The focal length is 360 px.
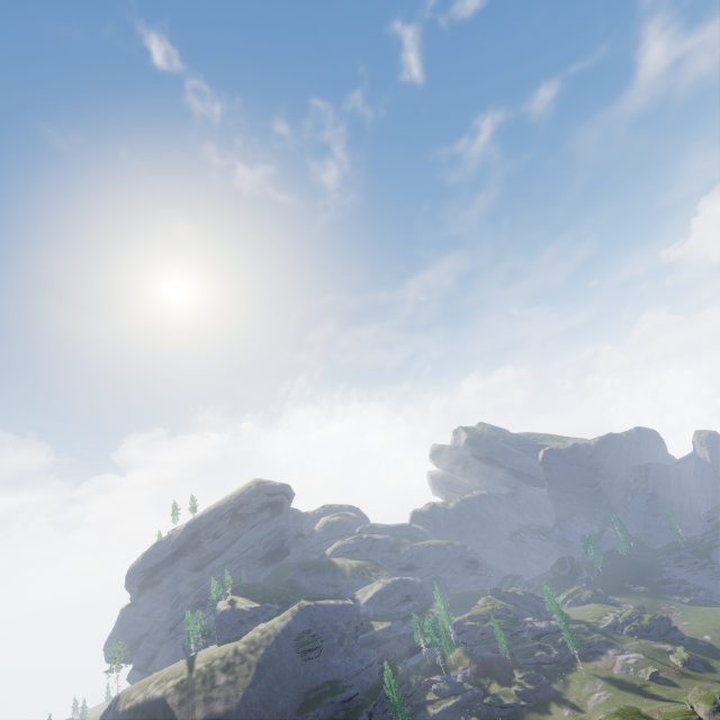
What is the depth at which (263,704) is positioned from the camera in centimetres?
7856

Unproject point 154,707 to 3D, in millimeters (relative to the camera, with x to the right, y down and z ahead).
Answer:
(-44841, 75799, 78625)

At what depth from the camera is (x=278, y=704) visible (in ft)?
261

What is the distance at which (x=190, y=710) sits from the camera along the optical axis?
76000mm

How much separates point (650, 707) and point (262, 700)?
254 feet

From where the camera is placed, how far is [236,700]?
77.4 metres

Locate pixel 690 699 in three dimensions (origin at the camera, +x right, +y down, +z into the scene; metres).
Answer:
(41.33, 42.46, 45.06)

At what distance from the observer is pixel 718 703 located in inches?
1674

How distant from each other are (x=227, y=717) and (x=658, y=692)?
289 feet

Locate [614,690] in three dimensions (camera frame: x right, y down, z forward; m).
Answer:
(53.48, 69.30, 75.56)

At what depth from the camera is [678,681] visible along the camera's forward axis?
247 ft

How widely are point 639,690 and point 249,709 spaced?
3214 inches

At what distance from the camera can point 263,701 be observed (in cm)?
7906

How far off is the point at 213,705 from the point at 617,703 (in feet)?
271

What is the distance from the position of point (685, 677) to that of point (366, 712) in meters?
68.8

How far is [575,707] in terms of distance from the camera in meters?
74.9

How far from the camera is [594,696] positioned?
7556cm
